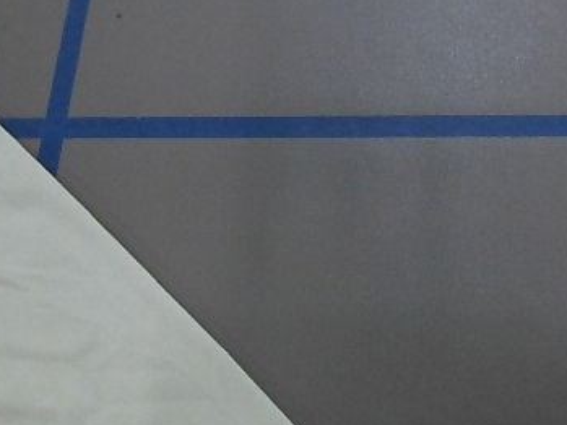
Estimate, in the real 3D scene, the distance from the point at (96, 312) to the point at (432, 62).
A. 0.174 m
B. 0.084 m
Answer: A. 0.174 m
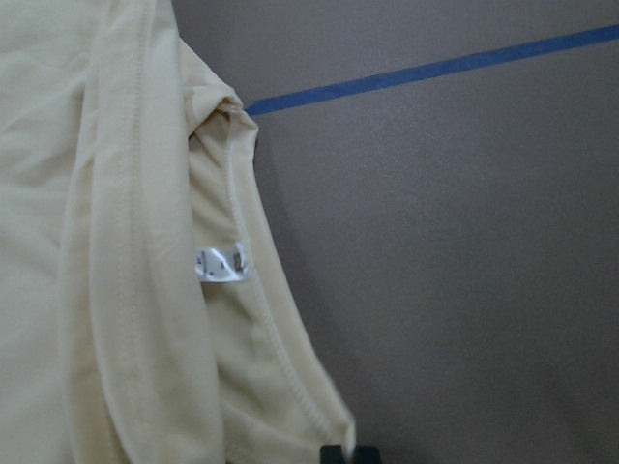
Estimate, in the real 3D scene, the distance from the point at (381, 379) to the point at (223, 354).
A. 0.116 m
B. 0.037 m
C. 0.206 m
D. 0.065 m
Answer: D. 0.065 m
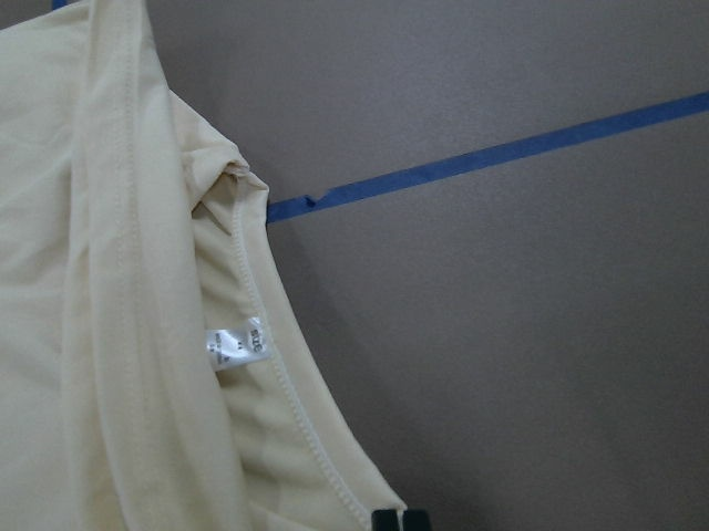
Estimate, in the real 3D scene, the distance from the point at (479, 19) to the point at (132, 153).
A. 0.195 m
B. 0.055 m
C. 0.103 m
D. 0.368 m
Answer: A. 0.195 m
